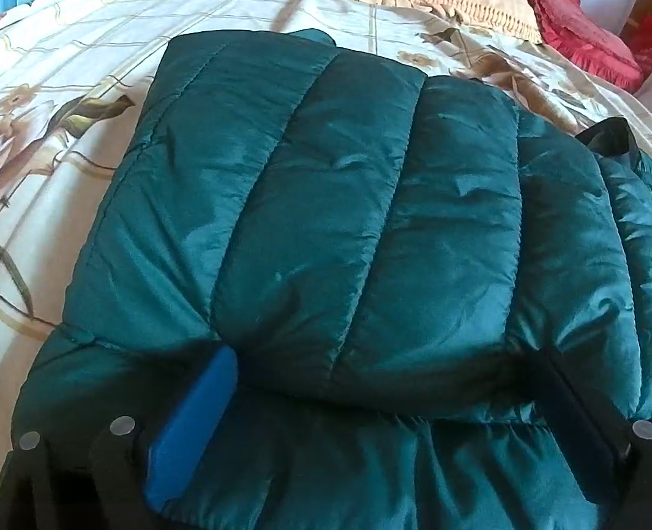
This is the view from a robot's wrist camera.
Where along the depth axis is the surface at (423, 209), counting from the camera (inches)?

approx. 4.5 in

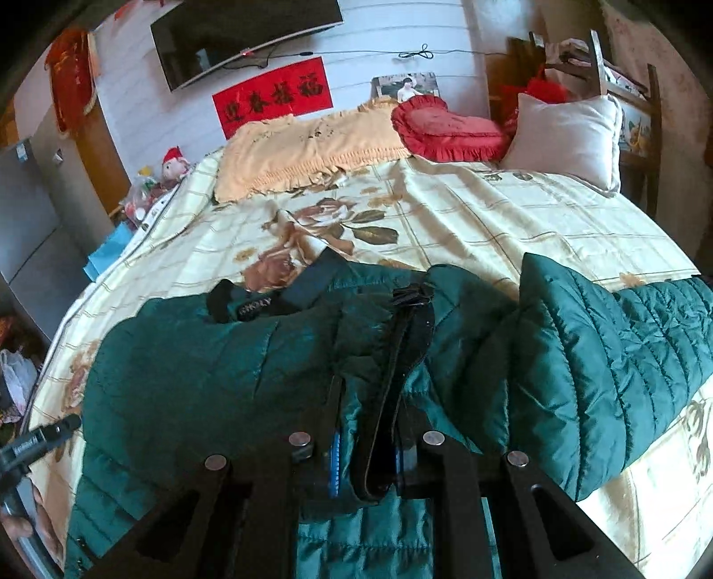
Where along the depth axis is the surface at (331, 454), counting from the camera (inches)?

approx. 2.8 in

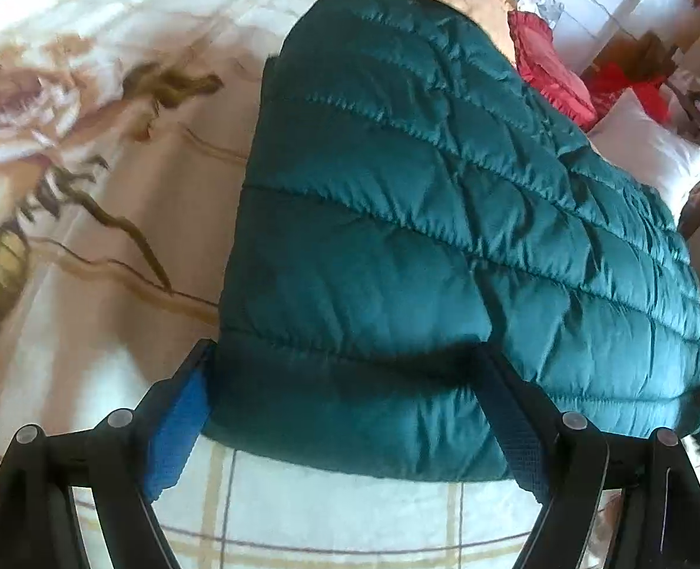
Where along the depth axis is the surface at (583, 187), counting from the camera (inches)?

approx. 6.1 in

